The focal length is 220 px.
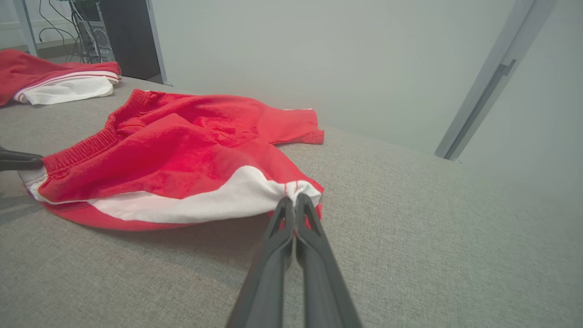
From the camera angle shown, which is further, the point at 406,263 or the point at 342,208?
the point at 342,208

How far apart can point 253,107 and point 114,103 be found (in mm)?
229

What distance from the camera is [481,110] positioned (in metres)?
0.534

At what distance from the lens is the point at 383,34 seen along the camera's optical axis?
527 mm

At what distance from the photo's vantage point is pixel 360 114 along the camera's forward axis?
2.128 feet

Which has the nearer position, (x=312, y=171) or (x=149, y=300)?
(x=149, y=300)

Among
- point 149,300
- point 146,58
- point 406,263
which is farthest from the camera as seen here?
point 146,58

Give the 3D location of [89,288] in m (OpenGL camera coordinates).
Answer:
(-0.137, -0.072, -0.149)

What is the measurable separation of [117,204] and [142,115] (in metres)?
0.139

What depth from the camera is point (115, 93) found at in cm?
39.3

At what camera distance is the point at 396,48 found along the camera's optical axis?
0.533 metres

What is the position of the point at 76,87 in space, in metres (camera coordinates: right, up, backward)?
(-0.355, 0.157, -0.359)

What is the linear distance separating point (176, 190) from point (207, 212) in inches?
3.25

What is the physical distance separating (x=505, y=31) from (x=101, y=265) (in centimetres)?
74.6

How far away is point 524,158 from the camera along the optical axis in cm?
55.2

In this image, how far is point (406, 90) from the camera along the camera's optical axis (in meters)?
0.573

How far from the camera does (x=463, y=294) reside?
171 millimetres

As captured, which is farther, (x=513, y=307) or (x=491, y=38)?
(x=491, y=38)

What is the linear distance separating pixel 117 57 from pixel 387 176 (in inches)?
65.64

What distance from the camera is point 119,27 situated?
4.121 ft

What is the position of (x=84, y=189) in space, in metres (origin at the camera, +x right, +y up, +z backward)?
(-0.176, -0.006, -0.187)

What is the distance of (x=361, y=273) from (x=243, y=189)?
0.119m

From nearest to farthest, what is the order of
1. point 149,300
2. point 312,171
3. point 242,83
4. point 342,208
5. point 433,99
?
point 149,300, point 342,208, point 312,171, point 433,99, point 242,83
